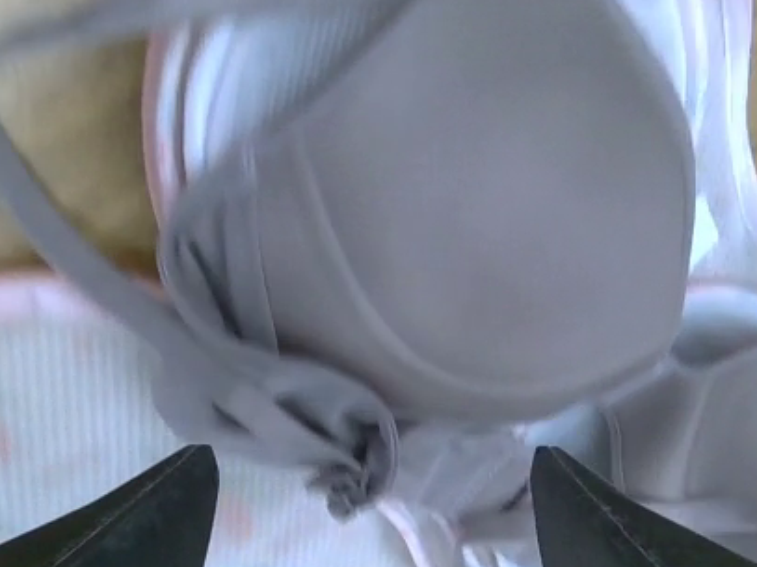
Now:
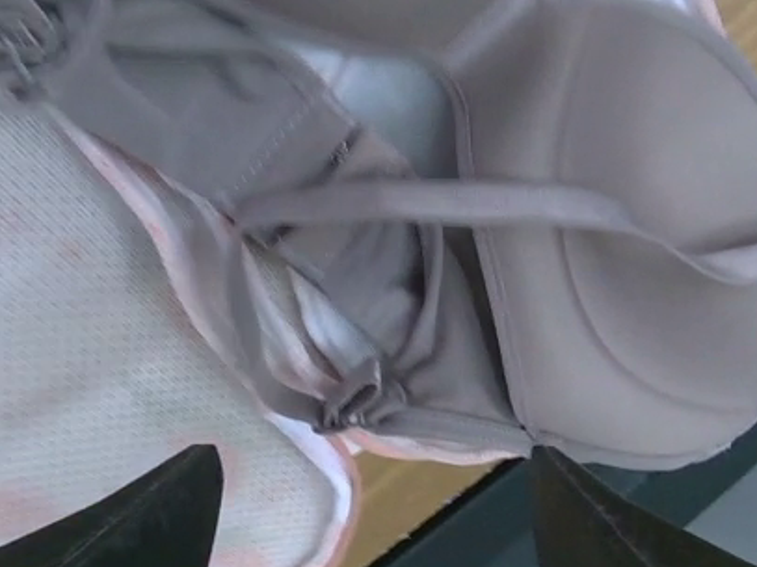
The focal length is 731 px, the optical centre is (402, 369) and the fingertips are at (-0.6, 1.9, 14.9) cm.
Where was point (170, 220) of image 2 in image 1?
[414, 522]
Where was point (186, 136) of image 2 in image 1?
[428, 485]
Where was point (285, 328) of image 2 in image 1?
out of view
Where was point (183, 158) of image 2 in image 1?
[425, 495]
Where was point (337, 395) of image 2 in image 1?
out of view
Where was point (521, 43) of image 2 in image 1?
[662, 396]
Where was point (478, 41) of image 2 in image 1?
[630, 390]
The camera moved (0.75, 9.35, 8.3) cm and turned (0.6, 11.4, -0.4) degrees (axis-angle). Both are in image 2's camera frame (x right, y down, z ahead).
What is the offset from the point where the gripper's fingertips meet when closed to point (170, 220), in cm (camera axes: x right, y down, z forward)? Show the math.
Match in image 1: (414, 522)
Lens distortion: small
Corrected for the turn = (414, 522) rotated by (-0.6, -11.4, 0.4) degrees = (266, 532)
Disparity in y = 532 - 220 = 312 px
Pixels from centre = 532 - 369 = 163 px
Depth = (focal length · move down - pixels from centre · move ahead) / disparity = (731 · 9.35 - 163 · 8.3) / 312 = (6834.85 - 1352.9) / 312 = 5481.95 / 312 = 17.6 cm
Right of the camera = (x - centre x) · depth / focal length = (170 - 402) · 17.6 / 731 = -5.6 cm
Down from the camera = (y - centre y) · depth / focal length = (220 - 369) · 17.6 / 731 = -3.6 cm
From the fingertips = (right, down, depth) - fingertips = (-5.6, -3.6, 17.6) - (-0.6, 1.9, 14.9) = (-5.0, -5.5, 2.7) cm
Between the fingers? no
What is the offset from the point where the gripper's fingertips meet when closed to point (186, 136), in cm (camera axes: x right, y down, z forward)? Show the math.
Match in image 1: (428, 485)
Lens distortion: small
Corrected for the turn = (428, 485) rotated by (-0.6, -11.4, 0.4) degrees = (281, 494)
Disparity in y = 494 - 136 = 358 px
Pixels from centre = 494 - 369 = 125 px
Depth = (focal length · move down - pixels from centre · move ahead) / disparity = (731 · 9.35 - 125 · 8.3) / 358 = (6834.85 - 1037.5) / 358 = 5797.35 / 358 = 16.2 cm
Right of the camera = (x - centre x) · depth / focal length = (186 - 402) · 16.2 / 731 = -4.8 cm
Down from the camera = (y - centre y) · depth / focal length = (136 - 369) · 16.2 / 731 = -5.2 cm
From the fingertips = (right, down, depth) - fingertips = (-4.8, -5.2, 16.2) - (-0.6, 1.9, 14.9) = (-4.2, -7.1, 1.3) cm
Between the fingers? no
